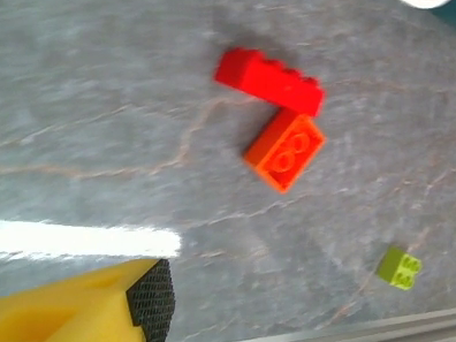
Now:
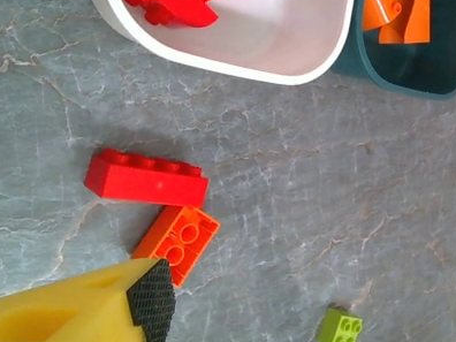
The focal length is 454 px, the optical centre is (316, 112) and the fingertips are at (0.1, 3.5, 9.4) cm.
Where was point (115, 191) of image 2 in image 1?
[250, 86]
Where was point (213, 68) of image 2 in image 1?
out of view
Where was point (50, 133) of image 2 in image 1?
[192, 22]
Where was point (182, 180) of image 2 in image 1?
[305, 87]
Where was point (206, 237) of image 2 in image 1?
[312, 150]
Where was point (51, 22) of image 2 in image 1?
out of view
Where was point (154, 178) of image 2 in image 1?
[284, 79]
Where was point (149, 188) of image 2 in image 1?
[278, 89]
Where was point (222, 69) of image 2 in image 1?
out of view
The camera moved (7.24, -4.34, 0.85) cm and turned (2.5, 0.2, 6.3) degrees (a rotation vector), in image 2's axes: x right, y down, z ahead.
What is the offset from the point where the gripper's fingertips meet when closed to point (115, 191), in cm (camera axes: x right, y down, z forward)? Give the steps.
In image 1: (250, 86)
Lens distortion: small
With the camera's turn undone = (250, 86) rotated by (-2.5, -0.2, -6.3) degrees = (247, 113)
Disparity in x = 247 - 115 = 132 px
Pixels from centre = 247 - 316 = -69 px
Depth = (focal length * move right - pixels from centre * move ahead) / disparity = (454 * 7.24 - (-69) * 0.85) / 132 = (3286.96 - (-58.65)) / 132 = 3345.61 / 132 = 25.3 cm
Right of the camera = (x - centre x) * depth / focal length = (115 - 316) * 25.3 / 454 = -11.2 cm
Down from the camera = (y - centre y) * depth / focal length = (191 - 112) * 25.3 / 454 = 4.4 cm
From the fingertips = (right, down, depth) - fingertips = (-11.2, 4.4, 25.3) - (0.1, 3.5, 9.4) = (-11.3, 0.9, 15.9) cm
Between the fingers? no
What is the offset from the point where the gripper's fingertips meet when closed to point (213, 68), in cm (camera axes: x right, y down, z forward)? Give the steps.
In image 1: out of view, so can't triangulate
Depth ≈ 24.3 cm
Right of the camera = (x - centre x) * depth / focal length = (213 - 316) * 24.3 / 454 = -5.5 cm
Down from the camera = (y - centre y) * depth / focal length = (68 - 112) * 24.3 / 454 = -2.4 cm
From the fingertips = (right, down, depth) - fingertips = (-5.5, -2.4, 24.3) - (0.1, 3.5, 9.4) = (-5.6, -5.9, 14.9) cm
Between the fingers? no
